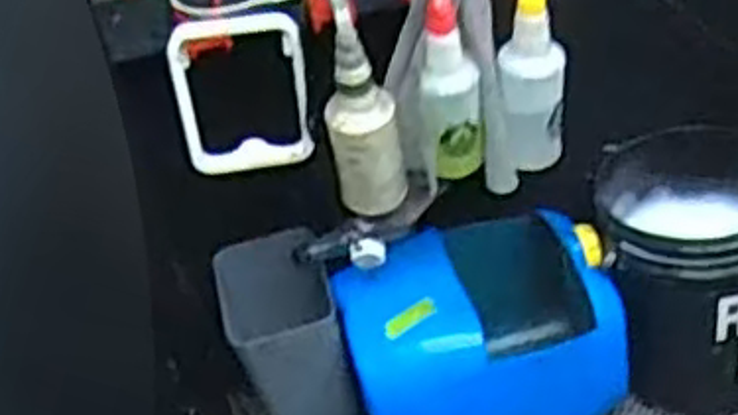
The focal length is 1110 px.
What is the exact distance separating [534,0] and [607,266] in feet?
1.502

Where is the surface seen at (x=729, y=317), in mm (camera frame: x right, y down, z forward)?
(514, 156, 1540)

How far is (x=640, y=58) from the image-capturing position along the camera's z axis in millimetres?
1658

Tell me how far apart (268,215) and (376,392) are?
0.966 ft

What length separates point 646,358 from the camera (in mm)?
1610

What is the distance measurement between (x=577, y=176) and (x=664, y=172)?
0.157 m

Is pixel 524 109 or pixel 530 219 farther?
pixel 530 219

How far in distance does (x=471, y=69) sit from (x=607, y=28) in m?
0.371

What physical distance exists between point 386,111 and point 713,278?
0.535 meters

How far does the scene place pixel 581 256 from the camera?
158.0cm

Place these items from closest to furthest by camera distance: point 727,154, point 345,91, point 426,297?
point 345,91 → point 426,297 → point 727,154

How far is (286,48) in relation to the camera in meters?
1.339

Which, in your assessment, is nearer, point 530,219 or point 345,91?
point 345,91

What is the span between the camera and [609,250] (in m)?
1.579

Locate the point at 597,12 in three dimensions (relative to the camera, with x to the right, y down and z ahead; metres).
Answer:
(0.331, -0.282, 1.609)

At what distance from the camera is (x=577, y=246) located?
1.592 metres

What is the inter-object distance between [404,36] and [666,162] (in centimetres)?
58.4

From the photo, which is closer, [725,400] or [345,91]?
[345,91]

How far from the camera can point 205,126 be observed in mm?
1424

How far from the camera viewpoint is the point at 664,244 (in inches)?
61.66

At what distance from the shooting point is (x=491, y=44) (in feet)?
4.401

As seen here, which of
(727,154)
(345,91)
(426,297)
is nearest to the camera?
(345,91)

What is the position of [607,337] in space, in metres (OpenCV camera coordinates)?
(0.343, 0.187, 1.572)
